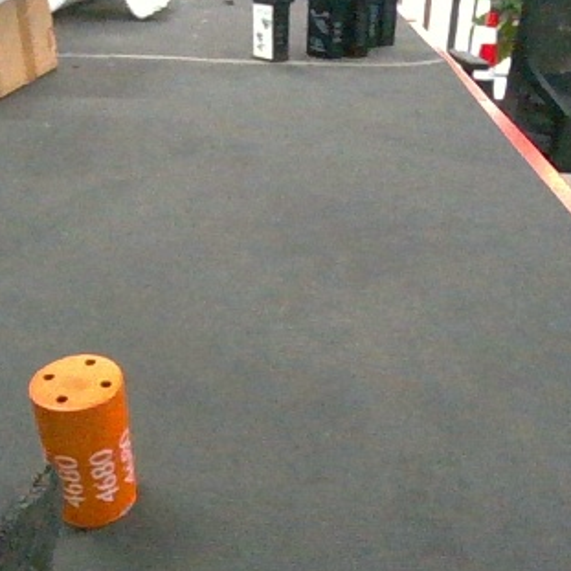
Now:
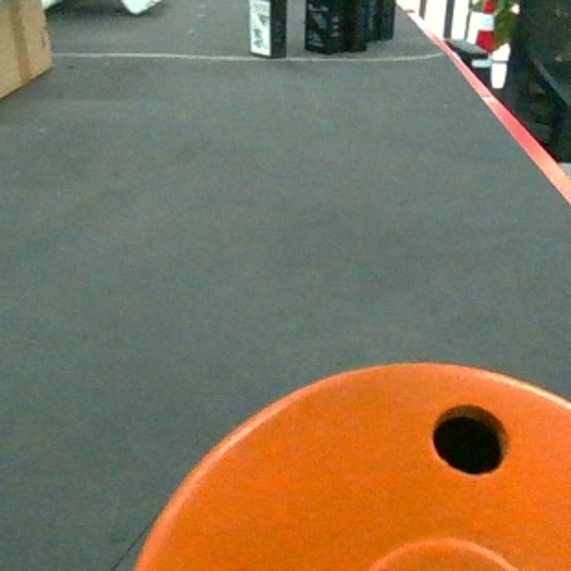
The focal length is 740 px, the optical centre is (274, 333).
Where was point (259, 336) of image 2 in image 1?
[252, 317]
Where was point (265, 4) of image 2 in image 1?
[268, 9]
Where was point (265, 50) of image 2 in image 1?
[267, 54]
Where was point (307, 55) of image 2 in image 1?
[308, 60]
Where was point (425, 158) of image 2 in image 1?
[420, 157]
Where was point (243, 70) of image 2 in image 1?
[245, 72]
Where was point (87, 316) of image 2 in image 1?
[85, 296]
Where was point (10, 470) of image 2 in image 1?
[6, 434]
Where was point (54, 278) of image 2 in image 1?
[54, 260]
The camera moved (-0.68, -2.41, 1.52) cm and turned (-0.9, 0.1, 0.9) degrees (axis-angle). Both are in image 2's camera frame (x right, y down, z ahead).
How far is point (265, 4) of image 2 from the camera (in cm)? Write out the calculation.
Match in image 1: (268, 9)
Lens distortion: small
Without the rotation = (268, 9) rotated by (0.9, -0.1, -0.9) degrees = (261, -5)
Shift in y = -5 - 4 = -9 px, too small to triangulate
Depth ~ 137.1 cm
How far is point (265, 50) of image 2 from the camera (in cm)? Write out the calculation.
Match in image 1: (267, 54)
Lens distortion: small
Without the rotation = (267, 54) rotated by (0.9, -0.1, -0.9) degrees = (261, 41)
Shift in y = 41 - 50 = -9 px, too small to triangulate
Depth ~ 142.1 cm
